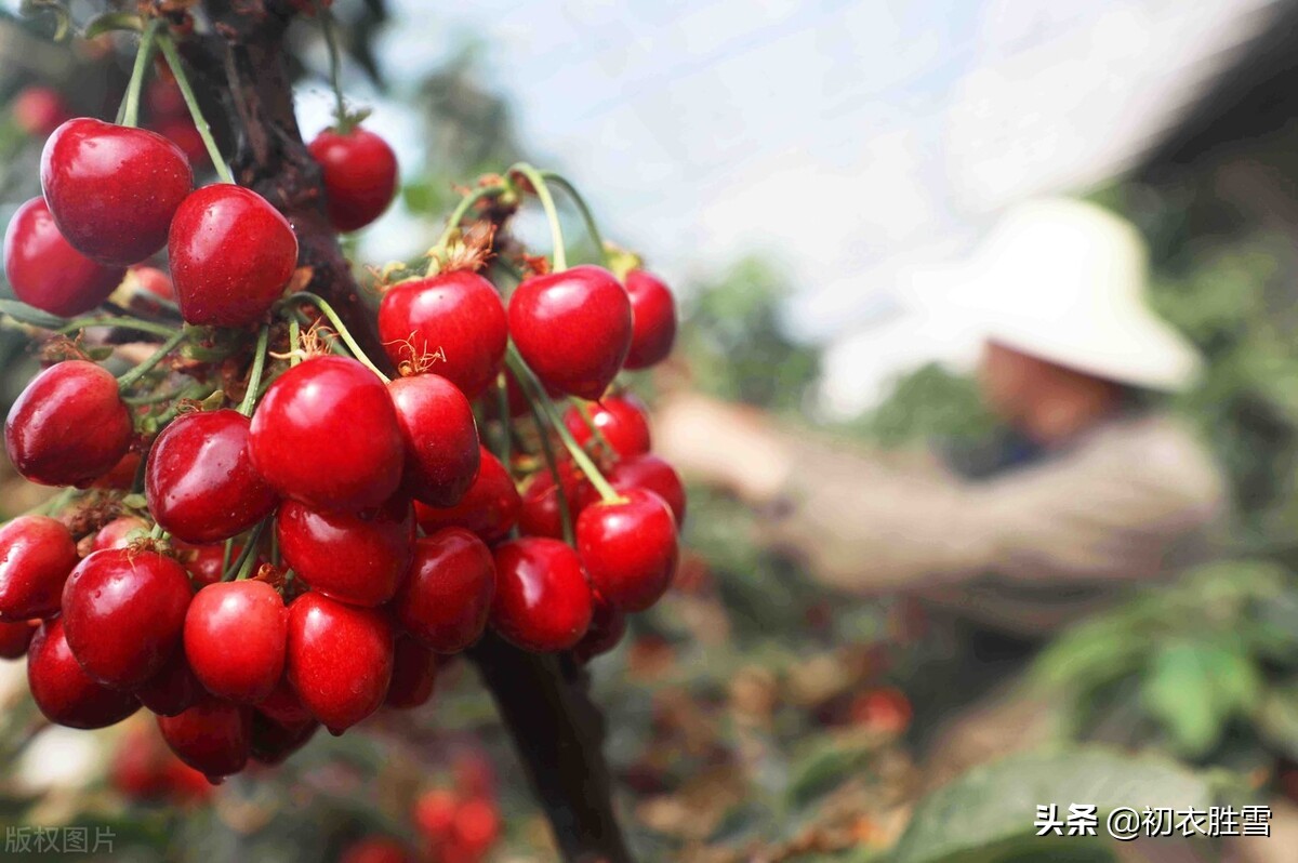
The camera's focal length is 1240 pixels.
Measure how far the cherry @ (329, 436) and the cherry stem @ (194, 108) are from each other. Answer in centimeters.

6.2 centimeters

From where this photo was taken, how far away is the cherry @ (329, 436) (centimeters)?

19.0 centimeters

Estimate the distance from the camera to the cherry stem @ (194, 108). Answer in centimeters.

20.5 centimeters

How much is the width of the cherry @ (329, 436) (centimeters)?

2.5 centimeters

